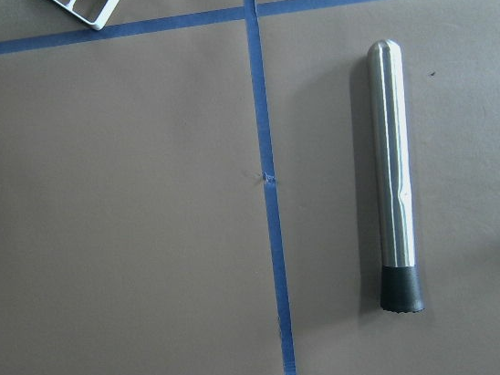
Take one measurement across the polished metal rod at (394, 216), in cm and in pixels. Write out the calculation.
Real span ≈ 20.7 cm
Endpoints: (378, 41), (403, 311)
Apparent span = √((403 - 378)² + (311 - 41)²) = 271 px
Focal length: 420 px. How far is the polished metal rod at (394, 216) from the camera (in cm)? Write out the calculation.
Distance = focal length · real span / apparent span = 420 · 20.7 / 271 = 32.1 cm
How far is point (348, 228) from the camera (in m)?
0.347
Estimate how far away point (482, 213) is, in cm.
34.1
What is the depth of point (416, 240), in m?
0.346
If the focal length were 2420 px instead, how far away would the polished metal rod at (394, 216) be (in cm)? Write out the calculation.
Distance = focal length · real span / apparent span = 2420 · 20.7 / 271 = 184.8 cm
